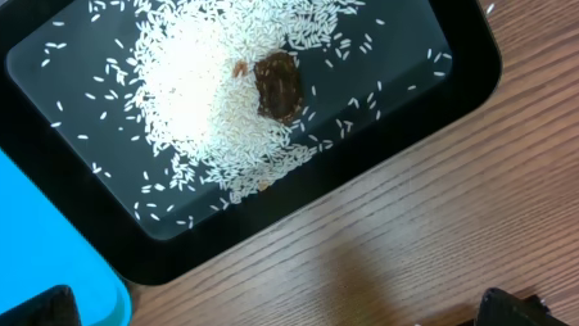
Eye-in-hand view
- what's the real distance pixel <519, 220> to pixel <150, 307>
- 30.1 centimetres.
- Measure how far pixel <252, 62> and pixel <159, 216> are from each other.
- 13.2 centimetres.
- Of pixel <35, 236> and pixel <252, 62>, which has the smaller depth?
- Pixel <252, 62>.
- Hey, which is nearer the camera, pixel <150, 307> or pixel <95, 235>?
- Pixel <95, 235>.
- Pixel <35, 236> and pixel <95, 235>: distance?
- 6.7 centimetres.
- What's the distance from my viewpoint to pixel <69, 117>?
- 27.1 centimetres.
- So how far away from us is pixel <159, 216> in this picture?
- 30.4 centimetres.
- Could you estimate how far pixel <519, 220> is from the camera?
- 32.8 centimetres.
